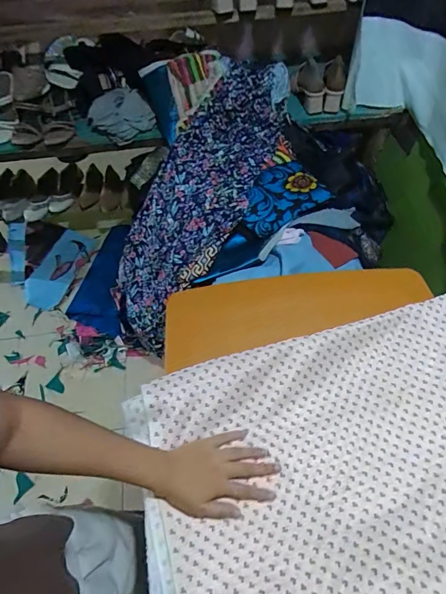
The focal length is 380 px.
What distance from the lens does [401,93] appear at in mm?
1044

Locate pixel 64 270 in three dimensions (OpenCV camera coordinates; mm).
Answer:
(-638, -110, 1538)

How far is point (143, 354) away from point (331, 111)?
98.6 centimetres

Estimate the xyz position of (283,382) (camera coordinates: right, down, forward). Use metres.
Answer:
(0.090, 0.127, 0.562)

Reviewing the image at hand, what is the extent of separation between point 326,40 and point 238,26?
33.3cm

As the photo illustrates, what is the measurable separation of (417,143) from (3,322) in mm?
1550

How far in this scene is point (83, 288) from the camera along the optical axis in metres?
1.499

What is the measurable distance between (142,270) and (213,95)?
20.64 inches

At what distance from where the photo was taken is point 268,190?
3.071 feet

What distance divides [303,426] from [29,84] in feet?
4.008

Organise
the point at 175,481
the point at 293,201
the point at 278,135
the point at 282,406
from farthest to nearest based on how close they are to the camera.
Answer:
the point at 278,135 > the point at 293,201 > the point at 282,406 > the point at 175,481

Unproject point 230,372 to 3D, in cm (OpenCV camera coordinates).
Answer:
(1.2, 11.1, 55.9)

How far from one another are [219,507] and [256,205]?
0.663 metres

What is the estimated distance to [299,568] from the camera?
0.451 m

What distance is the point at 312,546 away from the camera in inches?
18.19

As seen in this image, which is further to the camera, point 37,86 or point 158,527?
point 37,86

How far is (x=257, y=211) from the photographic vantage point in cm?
90.7

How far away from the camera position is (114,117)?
1.066 meters

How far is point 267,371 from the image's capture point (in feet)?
1.856

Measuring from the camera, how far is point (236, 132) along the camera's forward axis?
100.9 cm

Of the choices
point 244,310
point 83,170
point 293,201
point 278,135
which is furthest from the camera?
point 83,170

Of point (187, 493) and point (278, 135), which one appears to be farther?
point (278, 135)

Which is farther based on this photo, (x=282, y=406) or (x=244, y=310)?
(x=244, y=310)
